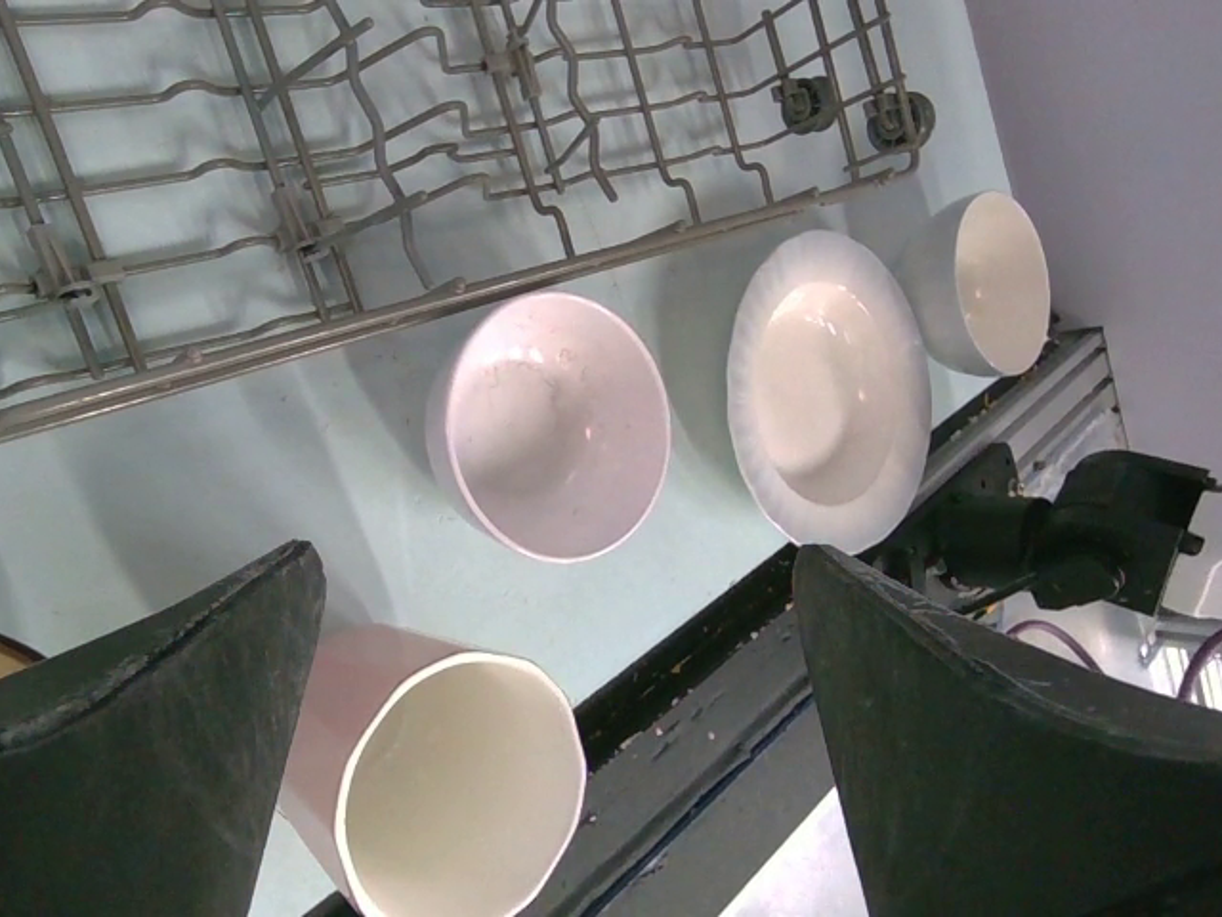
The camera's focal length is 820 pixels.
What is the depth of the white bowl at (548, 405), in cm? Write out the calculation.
Physical span ~ 10.6 cm
Edges: (458, 354), (653, 500)
Span in the image = sqrt((653 - 458)**2 + (500 - 354)**2) = 244 px
Depth = focal length * physical span / span in the image = 820 * 10.6 / 244 = 35.6 cm
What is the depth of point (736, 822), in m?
0.451
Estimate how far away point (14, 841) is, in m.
0.067
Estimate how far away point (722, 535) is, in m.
0.463
